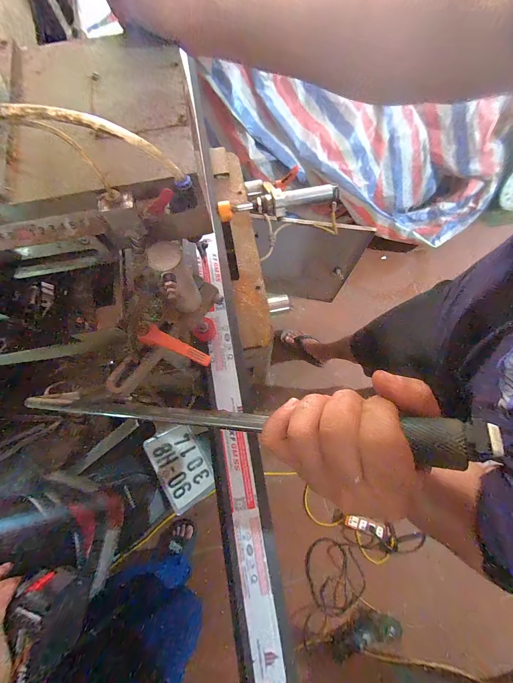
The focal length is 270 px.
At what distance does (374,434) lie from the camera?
0.156 metres

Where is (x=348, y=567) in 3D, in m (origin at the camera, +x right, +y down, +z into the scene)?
(0.414, 1.017, 1.228)

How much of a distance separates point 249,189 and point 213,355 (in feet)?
1.505

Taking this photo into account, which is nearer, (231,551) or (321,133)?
(231,551)

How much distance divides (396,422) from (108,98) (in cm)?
38.9

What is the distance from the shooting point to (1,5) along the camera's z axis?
0.872 meters

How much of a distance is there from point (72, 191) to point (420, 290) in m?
1.725

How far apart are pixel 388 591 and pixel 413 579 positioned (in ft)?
0.451

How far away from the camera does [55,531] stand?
0.468 m

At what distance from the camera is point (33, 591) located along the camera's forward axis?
0.366m

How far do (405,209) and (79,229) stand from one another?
1.519 m

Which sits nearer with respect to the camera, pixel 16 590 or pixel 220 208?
pixel 16 590

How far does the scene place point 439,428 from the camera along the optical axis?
17.1 centimetres

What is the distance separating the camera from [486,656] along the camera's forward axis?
1.070 meters

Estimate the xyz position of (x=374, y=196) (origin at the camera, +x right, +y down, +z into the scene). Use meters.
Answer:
(0.556, -0.680, 1.280)

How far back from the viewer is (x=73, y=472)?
57.2 cm

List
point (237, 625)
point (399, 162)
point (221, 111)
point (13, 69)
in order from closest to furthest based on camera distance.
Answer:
1. point (13, 69)
2. point (237, 625)
3. point (221, 111)
4. point (399, 162)

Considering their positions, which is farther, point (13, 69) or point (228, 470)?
point (228, 470)

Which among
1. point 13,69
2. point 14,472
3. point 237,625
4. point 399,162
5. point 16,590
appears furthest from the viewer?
point 399,162

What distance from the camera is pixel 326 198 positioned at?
60.1 centimetres

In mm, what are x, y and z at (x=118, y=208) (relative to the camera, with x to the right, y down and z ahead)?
(-124, -119, 245)

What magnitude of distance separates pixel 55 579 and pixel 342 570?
1.266 meters

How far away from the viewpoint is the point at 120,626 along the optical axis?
0.585m
